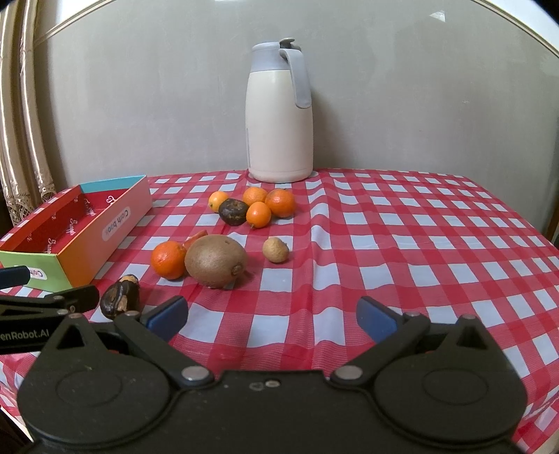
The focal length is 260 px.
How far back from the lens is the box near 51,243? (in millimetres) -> The range from the camera to the box near 51,243 is 317 millimetres.
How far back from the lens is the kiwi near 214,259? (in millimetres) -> The range from the camera to the kiwi near 214,259 is 223 millimetres.
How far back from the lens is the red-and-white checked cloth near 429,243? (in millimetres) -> The range from the camera to the red-and-white checked cloth near 429,243 is 283 millimetres.
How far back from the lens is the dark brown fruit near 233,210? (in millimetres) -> The range from the camera to the dark brown fruit near 233,210 is 336 millimetres.
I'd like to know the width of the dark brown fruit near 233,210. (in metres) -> Side to side, the width of the dark brown fruit near 233,210 is about 0.038 metres.
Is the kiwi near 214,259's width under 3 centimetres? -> No
